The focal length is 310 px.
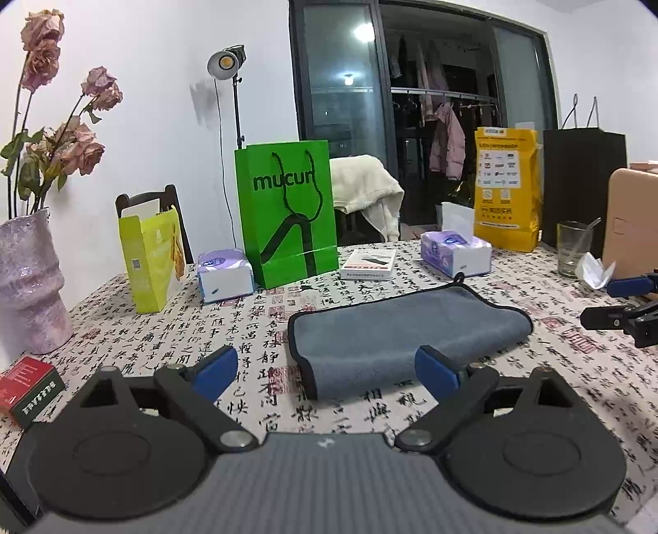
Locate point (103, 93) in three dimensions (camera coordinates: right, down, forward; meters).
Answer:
(-0.471, -0.379, 0.434)

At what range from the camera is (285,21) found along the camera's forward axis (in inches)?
61.37

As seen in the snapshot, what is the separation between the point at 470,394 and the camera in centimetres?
7.5

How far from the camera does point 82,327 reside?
0.45 m

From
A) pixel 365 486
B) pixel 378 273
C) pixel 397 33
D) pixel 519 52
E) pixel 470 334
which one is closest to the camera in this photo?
pixel 365 486

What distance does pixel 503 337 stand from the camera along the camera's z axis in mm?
314

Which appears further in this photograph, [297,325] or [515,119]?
[515,119]

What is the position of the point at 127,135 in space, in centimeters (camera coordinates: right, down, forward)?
(-68.1, -47.0, 80.7)

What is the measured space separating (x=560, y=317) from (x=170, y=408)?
1.599ft

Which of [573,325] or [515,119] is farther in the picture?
[515,119]

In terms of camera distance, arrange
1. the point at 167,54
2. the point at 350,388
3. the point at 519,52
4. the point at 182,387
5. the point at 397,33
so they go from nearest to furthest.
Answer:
1. the point at 182,387
2. the point at 350,388
3. the point at 167,54
4. the point at 519,52
5. the point at 397,33

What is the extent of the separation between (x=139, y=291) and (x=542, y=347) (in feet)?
2.09

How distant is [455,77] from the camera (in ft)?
9.52

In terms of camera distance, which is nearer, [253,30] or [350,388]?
[350,388]

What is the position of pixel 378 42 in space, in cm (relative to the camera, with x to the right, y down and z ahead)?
(37.0, -166.6, 173.8)

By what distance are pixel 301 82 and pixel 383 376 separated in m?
2.09

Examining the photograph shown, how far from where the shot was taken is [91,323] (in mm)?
460

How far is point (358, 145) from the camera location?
2.06 meters

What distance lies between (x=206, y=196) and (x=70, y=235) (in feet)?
3.75

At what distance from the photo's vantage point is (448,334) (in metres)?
0.35

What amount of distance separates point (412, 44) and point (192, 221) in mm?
3060

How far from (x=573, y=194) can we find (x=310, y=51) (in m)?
1.99

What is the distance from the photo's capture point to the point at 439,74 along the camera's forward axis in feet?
8.97
